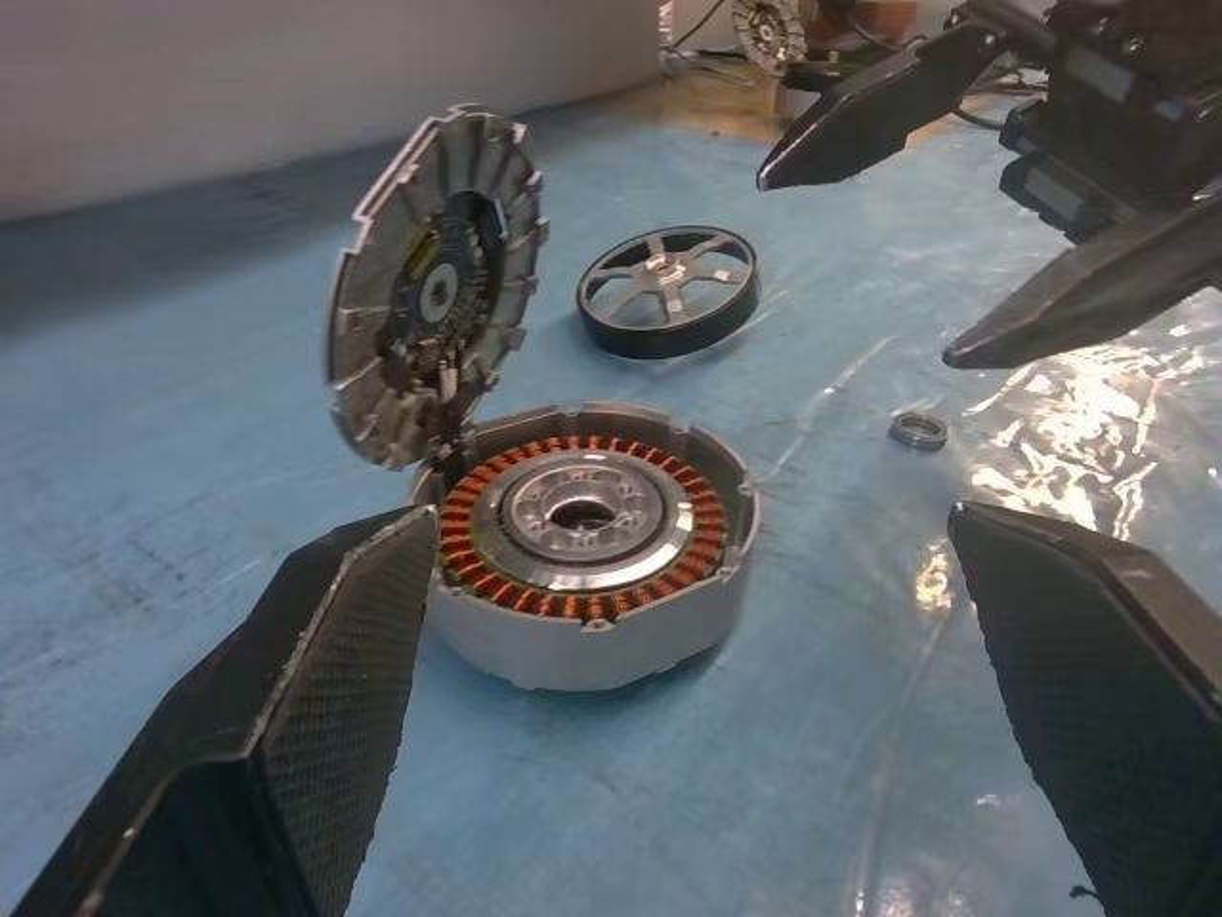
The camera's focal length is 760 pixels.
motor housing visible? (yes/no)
Yes
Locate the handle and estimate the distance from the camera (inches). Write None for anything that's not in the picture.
None
